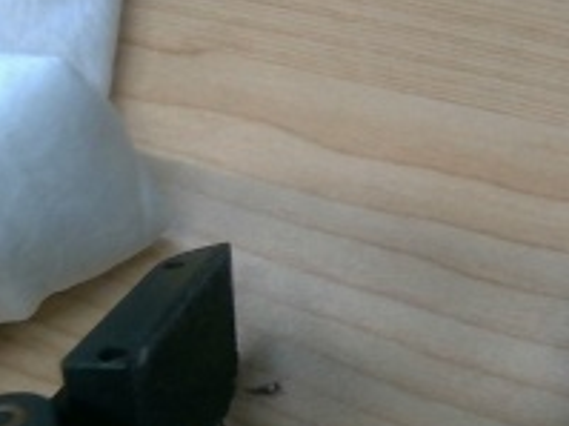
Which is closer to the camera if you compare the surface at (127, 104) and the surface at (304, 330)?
the surface at (304, 330)
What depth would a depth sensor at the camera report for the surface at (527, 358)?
~10.1 centimetres
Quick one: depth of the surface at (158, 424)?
~6.7 centimetres
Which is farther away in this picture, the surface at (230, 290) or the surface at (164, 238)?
the surface at (164, 238)
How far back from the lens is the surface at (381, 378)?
~10.2 centimetres
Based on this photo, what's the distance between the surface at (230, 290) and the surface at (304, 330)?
~2.3 centimetres
